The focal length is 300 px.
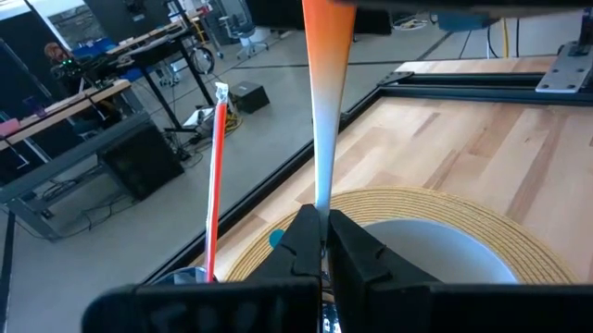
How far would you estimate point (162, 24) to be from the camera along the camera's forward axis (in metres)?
3.00

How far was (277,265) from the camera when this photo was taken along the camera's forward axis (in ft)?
0.21

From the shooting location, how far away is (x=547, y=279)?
0.861ft

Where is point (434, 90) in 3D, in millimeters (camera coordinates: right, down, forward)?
(261, -153, 577)

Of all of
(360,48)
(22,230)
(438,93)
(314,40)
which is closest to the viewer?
(314,40)

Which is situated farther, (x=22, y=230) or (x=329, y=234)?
(x=22, y=230)

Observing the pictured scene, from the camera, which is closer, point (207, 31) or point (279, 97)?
point (279, 97)

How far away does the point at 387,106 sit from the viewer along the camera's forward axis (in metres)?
0.62

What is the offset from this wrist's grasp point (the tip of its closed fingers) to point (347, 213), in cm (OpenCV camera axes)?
(5.6, 4.1, 30.0)

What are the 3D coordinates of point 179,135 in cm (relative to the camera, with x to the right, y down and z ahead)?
(-126.0, -35.7, 314.6)

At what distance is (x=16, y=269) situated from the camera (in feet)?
7.48

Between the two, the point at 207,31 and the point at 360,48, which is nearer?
the point at 360,48

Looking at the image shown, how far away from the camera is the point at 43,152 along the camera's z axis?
2.37 metres

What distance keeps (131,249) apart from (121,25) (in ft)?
7.35

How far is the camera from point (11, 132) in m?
2.10

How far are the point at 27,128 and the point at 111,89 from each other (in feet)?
2.04

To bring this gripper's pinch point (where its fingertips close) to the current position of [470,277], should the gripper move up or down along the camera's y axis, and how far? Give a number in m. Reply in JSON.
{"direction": "down", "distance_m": 0.073}

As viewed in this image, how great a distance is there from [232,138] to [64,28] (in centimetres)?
228.0

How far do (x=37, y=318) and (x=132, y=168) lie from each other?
111.1cm

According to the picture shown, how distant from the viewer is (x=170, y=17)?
3047mm

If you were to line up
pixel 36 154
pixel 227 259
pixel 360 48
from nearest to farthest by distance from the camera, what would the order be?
pixel 227 259 → pixel 36 154 → pixel 360 48

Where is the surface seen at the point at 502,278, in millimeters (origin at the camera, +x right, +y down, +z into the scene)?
(153, 82, 223)

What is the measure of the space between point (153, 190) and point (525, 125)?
2627 mm

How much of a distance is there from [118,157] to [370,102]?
2.27 metres

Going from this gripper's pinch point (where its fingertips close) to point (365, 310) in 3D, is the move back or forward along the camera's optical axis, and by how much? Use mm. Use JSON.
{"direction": "back", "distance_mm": 47}

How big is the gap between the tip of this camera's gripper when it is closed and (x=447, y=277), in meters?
0.22

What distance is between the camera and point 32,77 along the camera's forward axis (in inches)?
98.20
